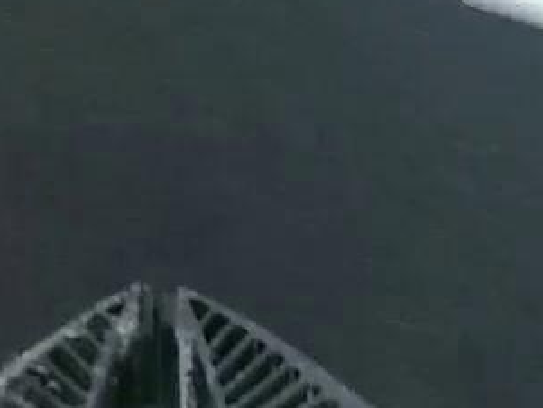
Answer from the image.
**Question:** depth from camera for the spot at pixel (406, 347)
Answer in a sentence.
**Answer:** It's roughly 26.5 cm from the lens.

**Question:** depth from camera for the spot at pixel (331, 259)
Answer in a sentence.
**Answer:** It's roughly 27.8 cm from the lens.

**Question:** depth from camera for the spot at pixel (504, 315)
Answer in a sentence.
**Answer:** It's roughly 28.8 cm from the lens.

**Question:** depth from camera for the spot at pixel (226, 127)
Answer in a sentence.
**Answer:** It's roughly 30.4 cm from the lens.

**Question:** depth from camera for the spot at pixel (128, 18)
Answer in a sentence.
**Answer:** It's roughly 32.7 cm from the lens.

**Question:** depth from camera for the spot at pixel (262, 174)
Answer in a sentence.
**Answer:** It's roughly 29.3 cm from the lens.

